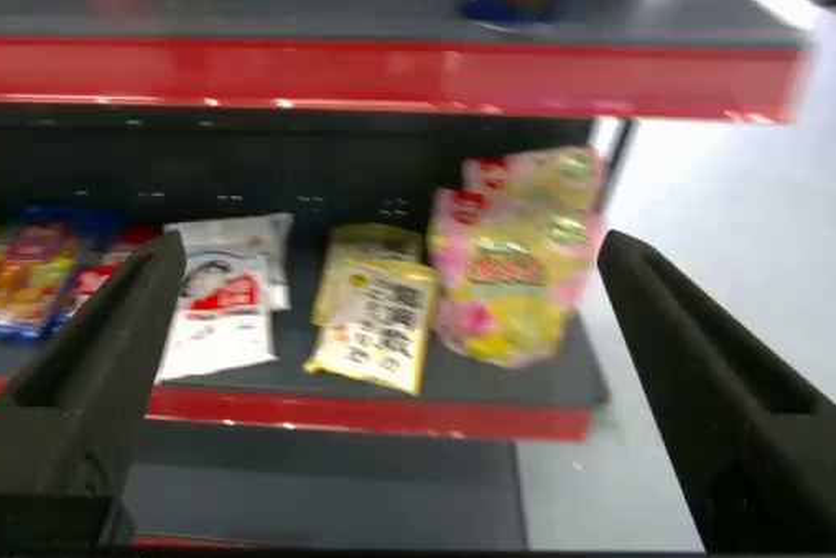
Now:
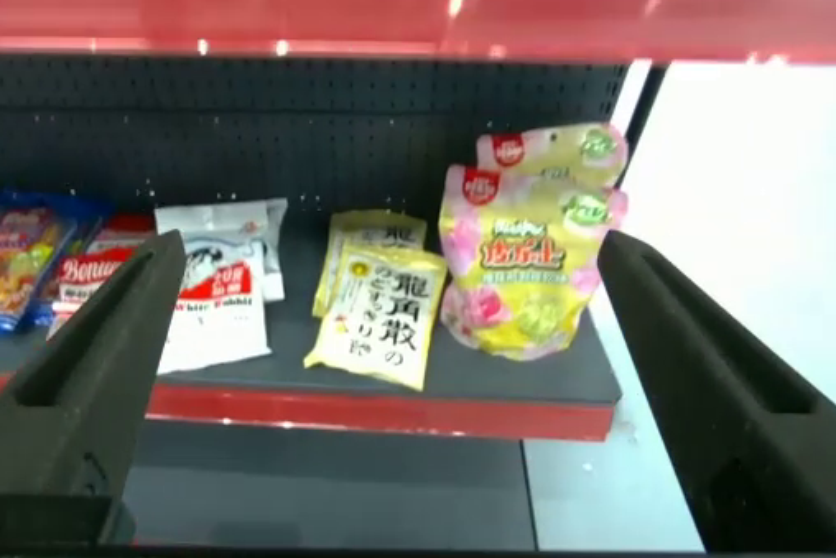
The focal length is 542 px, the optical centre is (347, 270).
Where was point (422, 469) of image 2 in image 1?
[418, 470]
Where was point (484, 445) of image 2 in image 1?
[478, 447]
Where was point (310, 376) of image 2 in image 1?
[310, 380]
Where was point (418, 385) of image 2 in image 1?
[414, 390]
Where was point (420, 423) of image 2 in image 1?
[416, 426]
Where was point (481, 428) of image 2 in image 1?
[473, 430]
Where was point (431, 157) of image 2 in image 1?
[424, 176]
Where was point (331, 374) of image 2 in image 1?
[331, 379]
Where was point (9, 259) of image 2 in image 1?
[30, 270]
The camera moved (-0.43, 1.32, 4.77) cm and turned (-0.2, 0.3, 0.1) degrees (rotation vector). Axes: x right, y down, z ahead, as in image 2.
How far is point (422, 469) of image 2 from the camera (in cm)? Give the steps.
Match in image 1: (418, 470)
Lens distortion: small
With the camera's turn undone = (418, 470) rotated by (0.2, -0.3, -0.1) degrees = (415, 468)
Shift in x = 415 − 422 = -7 px, too small to triangulate
Depth by eye ≈ 95.2 cm
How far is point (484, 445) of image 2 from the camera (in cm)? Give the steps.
Match in image 1: (478, 447)
Lens distortion: small
With the camera's turn undone = (478, 447) rotated by (0.2, -0.3, -0.1) degrees = (475, 444)
Shift in x = 475 − 484 = -9 px, too small to triangulate
Depth by eye ≈ 97.6 cm
